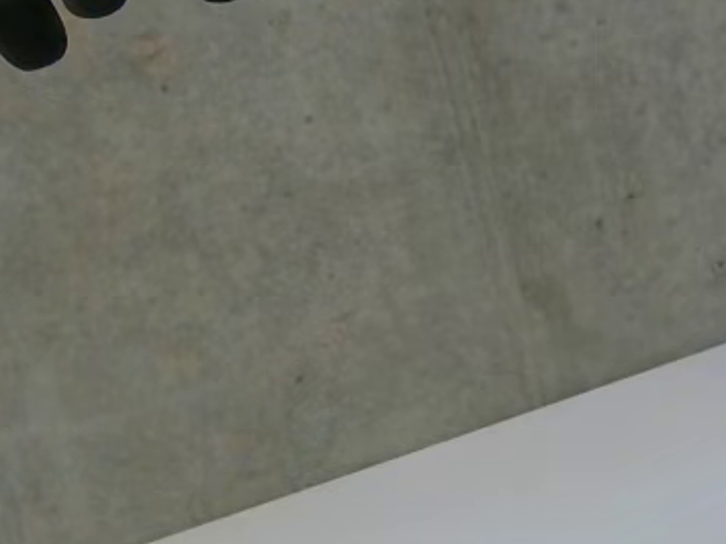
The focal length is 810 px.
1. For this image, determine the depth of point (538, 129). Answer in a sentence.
The camera is separated from point (538, 129) by 72.9 cm.
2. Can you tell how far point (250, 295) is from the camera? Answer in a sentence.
From where the picture was taken, point (250, 295) is about 70.1 cm away.
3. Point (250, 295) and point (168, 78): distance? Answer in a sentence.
Between point (250, 295) and point (168, 78), the distance is 19.5 cm.
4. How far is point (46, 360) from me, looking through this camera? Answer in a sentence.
From the lens, point (46, 360) is about 67.7 cm away.
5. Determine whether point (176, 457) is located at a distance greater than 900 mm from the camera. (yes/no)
no
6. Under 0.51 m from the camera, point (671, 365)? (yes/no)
no
